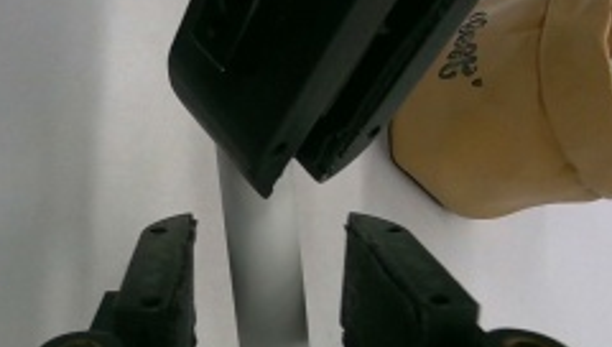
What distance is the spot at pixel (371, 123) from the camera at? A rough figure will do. 4 inches
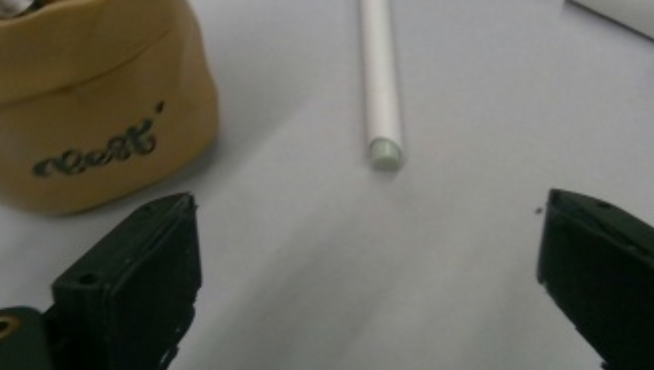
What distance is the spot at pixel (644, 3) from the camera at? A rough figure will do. 7 inches
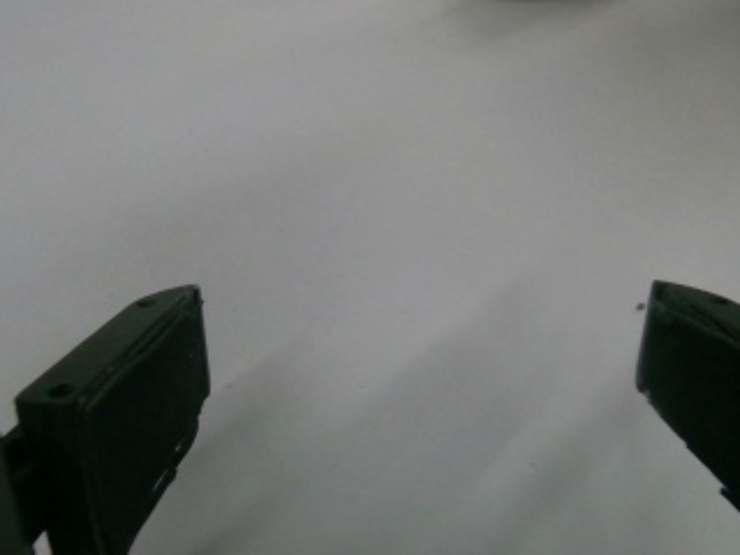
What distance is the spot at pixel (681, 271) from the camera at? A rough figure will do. 6 inches
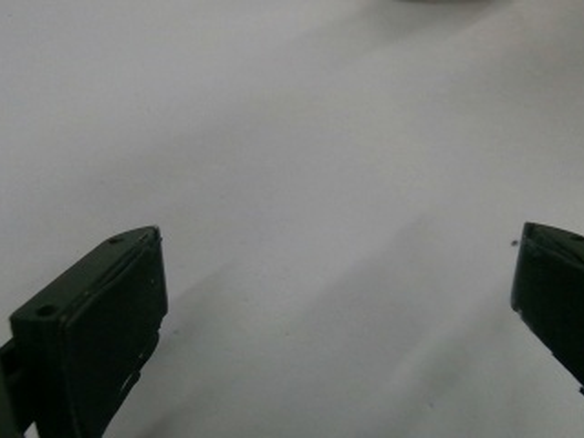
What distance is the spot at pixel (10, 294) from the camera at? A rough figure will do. 5 inches
